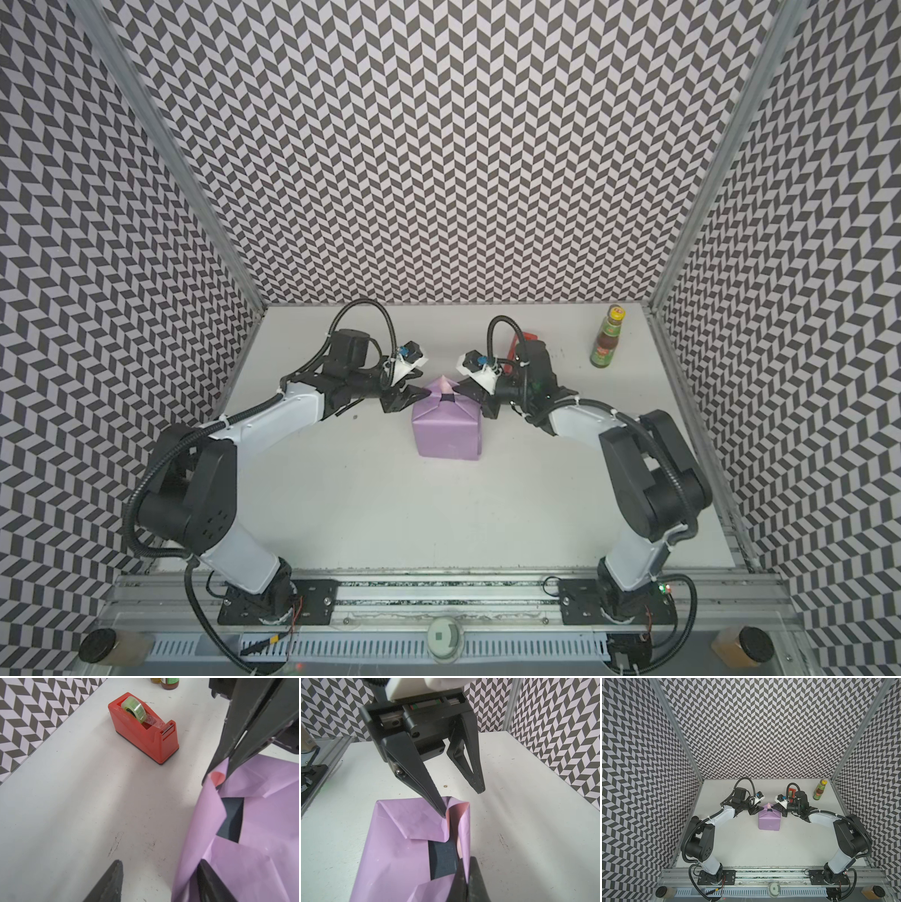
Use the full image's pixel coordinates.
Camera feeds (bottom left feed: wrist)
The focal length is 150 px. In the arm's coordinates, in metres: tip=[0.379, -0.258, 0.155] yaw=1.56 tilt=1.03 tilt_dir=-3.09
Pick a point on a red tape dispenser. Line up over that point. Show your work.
Red tape dispenser: at (144, 728)
Where the gripper would land: (164, 872)
Error right in the picture ≈ -0.022 m
Error up in the picture ≈ 0.214 m
Picture right, in the arm's axes = (cos(yaw), sin(yaw)) = (cos(1.56), sin(1.56)) = (0.011, 1.000)
Picture up, in the arm's axes = (-sin(yaw), cos(yaw)) = (-1.000, 0.011)
Move = error right * picture right + error up * picture up = -0.022 * (0.011, 1.000) + 0.214 * (-1.000, 0.011) = (-0.214, -0.020) m
Target = tip + move = (0.379, -0.258) + (-0.214, -0.020) = (0.165, -0.278) m
Distance to move = sqrt((-0.214)^2 + (-0.020)^2) = 0.215 m
Lined up to begin with (within 0.02 m)? 0.215 >= 0.02, so no
